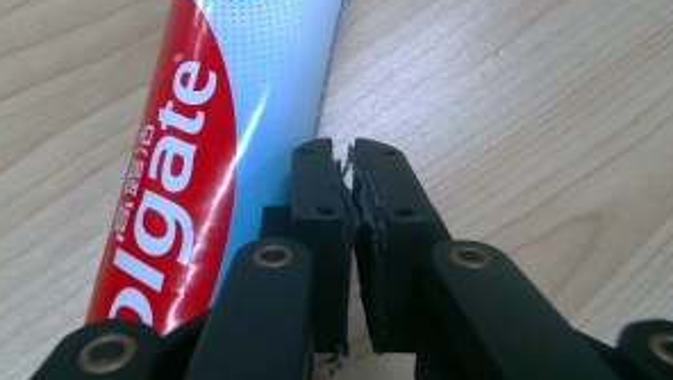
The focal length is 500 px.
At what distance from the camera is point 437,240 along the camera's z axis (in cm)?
8.2

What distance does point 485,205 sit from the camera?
0.446ft

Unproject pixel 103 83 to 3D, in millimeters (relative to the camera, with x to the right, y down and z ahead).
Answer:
(-65, -30, 134)

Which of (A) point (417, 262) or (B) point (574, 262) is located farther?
(B) point (574, 262)

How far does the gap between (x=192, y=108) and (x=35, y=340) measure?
68 millimetres

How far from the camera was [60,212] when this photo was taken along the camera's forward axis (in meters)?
0.12

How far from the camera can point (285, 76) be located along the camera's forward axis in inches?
4.45

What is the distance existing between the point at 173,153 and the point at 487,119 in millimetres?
89

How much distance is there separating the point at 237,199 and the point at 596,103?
0.11 meters

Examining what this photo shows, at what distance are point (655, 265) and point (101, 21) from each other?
169mm

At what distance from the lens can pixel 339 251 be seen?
0.08 meters

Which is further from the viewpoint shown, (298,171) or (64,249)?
(64,249)

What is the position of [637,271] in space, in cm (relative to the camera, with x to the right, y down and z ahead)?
(8.1, 2.2, 13.6)

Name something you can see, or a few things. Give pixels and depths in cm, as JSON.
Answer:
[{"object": "tube", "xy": [217, 62], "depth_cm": 10.9}]

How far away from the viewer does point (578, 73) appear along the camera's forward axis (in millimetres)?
153

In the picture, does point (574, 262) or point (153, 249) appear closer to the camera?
point (153, 249)

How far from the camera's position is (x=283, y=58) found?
11.3 centimetres

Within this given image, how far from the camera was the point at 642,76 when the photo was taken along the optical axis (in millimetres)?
155
